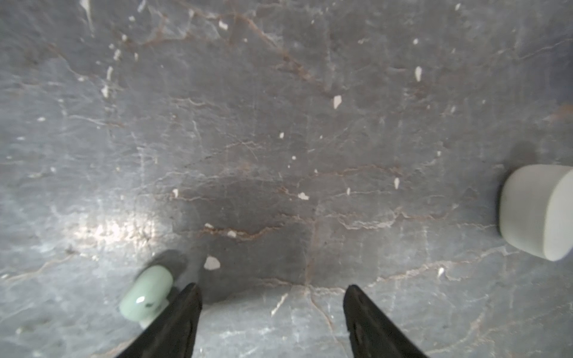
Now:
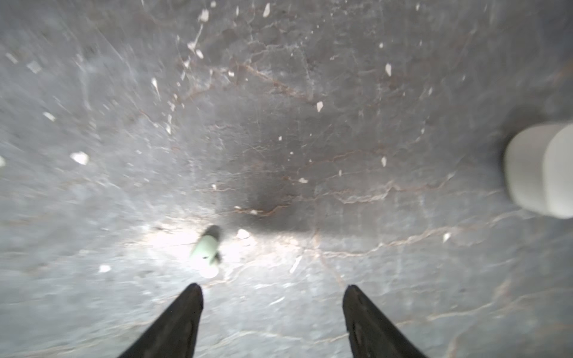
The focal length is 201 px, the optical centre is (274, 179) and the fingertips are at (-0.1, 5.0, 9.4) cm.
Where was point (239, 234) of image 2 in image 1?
[207, 264]
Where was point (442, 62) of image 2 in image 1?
[468, 79]
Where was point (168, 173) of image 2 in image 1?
[97, 162]
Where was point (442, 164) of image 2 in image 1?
[450, 193]
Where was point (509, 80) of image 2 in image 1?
[518, 113]
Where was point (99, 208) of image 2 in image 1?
out of view
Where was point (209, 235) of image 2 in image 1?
[159, 265]
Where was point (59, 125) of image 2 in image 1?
out of view
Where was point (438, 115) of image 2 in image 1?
[455, 138]
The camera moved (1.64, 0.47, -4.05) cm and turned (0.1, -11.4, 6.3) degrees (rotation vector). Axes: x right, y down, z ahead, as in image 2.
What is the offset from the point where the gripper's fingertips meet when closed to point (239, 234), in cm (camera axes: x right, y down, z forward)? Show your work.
In image 1: (207, 264)
Lens distortion: small
Corrected for the turn = (207, 264) rotated by (-0.1, 11.4, -6.3) degrees = (258, 265)
Disparity in y = 265 − 234 = 31 px
Pixels from centre = 265 − 179 = 86 px
Depth = (focal length × move down − pixels from centre × move ahead) ÷ disparity = (201 × 0.47 − 86 × (-4.05)) ÷ 31 = (94.47 − (-348.3)) ÷ 31 = 442.77 ÷ 31 = 14.3 cm
Right of the camera ≈ -2.5 cm
Down from the camera ≈ 3.7 cm
Offset = (right, down, depth) − fingertips = (-2.5, 3.7, 14.3) − (-0.1, 5.0, 9.4) = (-2.4, -1.3, 4.9) cm
Between the fingers? no
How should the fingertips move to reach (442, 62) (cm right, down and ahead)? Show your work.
In image 1: (468, 79)
Lens distortion: small
Corrected for the turn = (468, 79) rotated by (-0.1, 11.4, -6.3) degrees = (548, 25)
Disparity in x = 548 − 442 = 106 px
Pixels from centre = 548 − 274 = 274 px
Depth = (focal length × move right − pixels from centre × move ahead) ÷ disparity = (201 × 1.64 − 274 × (-4.05)) ÷ 106 = (329.64 − (-1109.7)) ÷ 106 = 1439.34 ÷ 106 = 13.6 cm
Right of the camera ≈ 11.4 cm
Down from the camera ≈ -7.4 cm
Offset = (right, down, depth) − fingertips = (11.4, -7.4, 13.6) − (-0.1, 5.0, 9.4) = (11.5, -12.4, 4.2) cm
Between the fingers? no
